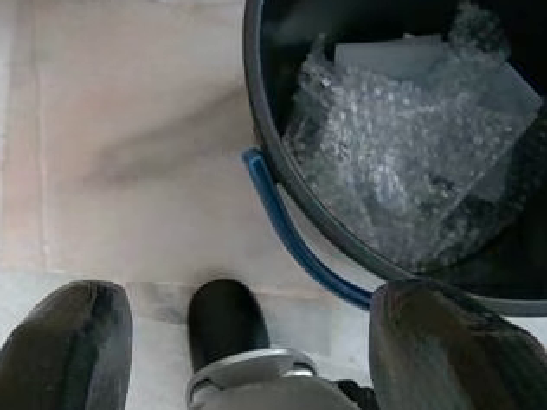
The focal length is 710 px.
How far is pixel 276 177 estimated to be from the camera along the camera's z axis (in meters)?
0.379

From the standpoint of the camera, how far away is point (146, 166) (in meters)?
0.654

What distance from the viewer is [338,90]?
57.8cm

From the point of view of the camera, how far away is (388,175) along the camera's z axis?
0.577m

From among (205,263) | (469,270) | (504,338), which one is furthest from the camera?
(205,263)

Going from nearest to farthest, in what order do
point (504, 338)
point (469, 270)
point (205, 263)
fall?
point (504, 338)
point (469, 270)
point (205, 263)

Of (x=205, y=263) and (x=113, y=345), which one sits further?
(x=205, y=263)

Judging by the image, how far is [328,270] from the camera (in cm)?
40.7

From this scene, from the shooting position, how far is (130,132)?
2.159ft

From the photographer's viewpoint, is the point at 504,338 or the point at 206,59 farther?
the point at 206,59

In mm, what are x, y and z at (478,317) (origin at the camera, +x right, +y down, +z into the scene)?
(24, 13, 83)

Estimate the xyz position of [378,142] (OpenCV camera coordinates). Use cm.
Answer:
(8.2, -4.9, 57.2)

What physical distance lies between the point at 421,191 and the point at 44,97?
36.0 centimetres

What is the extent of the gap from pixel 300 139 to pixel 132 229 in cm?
18.4

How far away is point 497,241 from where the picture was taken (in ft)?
1.861

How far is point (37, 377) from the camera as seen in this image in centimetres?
6.6

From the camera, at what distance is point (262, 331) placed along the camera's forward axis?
1.995 ft

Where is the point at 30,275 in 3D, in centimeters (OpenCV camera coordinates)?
(-22.9, 6.6, 63.5)

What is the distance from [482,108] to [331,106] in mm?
121

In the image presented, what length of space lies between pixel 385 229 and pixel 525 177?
0.395 ft

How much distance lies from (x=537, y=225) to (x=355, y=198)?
136 millimetres

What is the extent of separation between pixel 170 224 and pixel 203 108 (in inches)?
4.48
